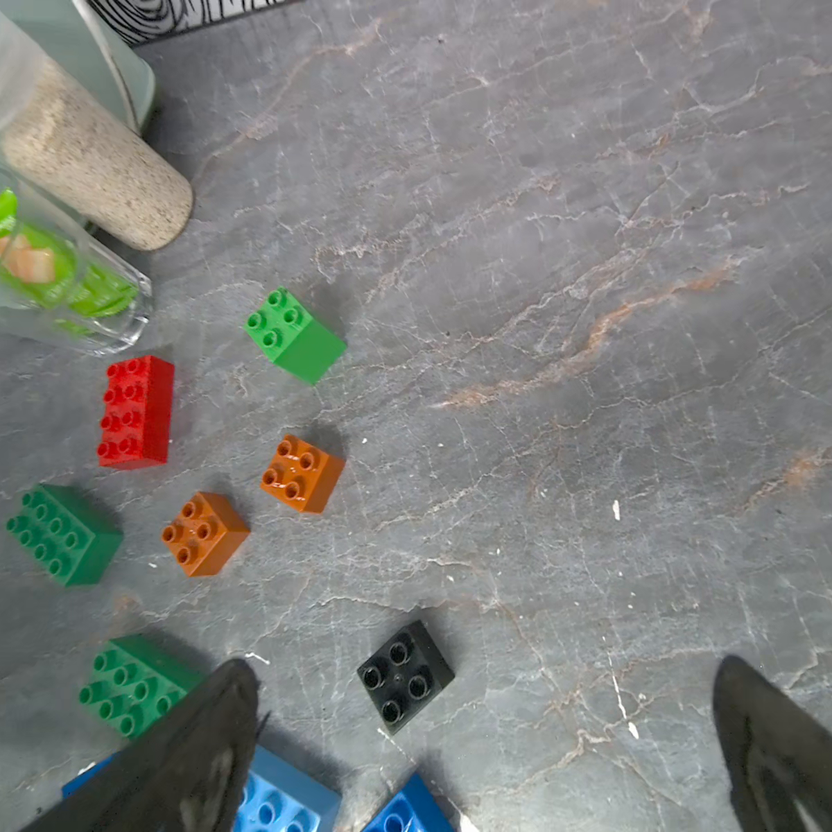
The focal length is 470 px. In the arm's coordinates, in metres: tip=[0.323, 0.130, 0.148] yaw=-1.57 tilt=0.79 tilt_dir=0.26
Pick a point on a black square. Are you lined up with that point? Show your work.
Black square: at (404, 674)
Where the gripper would land if lowered vertically: (561, 613)
Gap right in the picture ≈ -0.071 m
Gap up in the picture ≈ -0.025 m
Picture right, in the arm's axes = (cos(yaw), sin(yaw)) = (cos(-1.57), sin(-1.57)) = (0.001, -1.000)
Picture up, in the arm's axes = (-sin(yaw), cos(yaw)) = (1.000, 0.001)
Move = gap right × picture right + gap up × picture up = -0.071 × (0.001, -1.000) + (-0.025) × (1.000, 0.001) = (-0.025, 0.071) m
Goal = tip + move = (0.323, 0.130) + (-0.025, 0.071) = (0.298, 0.201) m
Length of the move = √((-0.025)² + 0.071²) = 0.075 m
Lined up (within 0.02 m)? 0.075 ≥ 0.02, so no
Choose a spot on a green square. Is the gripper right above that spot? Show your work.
Green square: at (62, 530)
Where the gripper would land if lowered vertically: (561, 613)
Gap right in the picture ≈ -0.290 m
Gap up in the picture ≈ 0.037 m
Picture right, in the arm's axes = (cos(yaw), sin(yaw)) = (cos(-1.57), sin(-1.57)) = (0.001, -1.000)
Picture up, in the arm's axes = (-sin(yaw), cos(yaw)) = (1.000, 0.001)
Move = gap right × picture right + gap up × picture up = -0.290 × (0.001, -1.000) + 0.037 × (1.000, 0.001) = (0.037, 0.290) m
Goal = tip + move = (0.323, 0.130) + (0.037, 0.290) = (0.360, 0.420) m
Length of the move = √(0.037² + 0.290²) = 0.292 m
Lined up (within 0.02 m)? 0.292 ≥ 0.02, so no
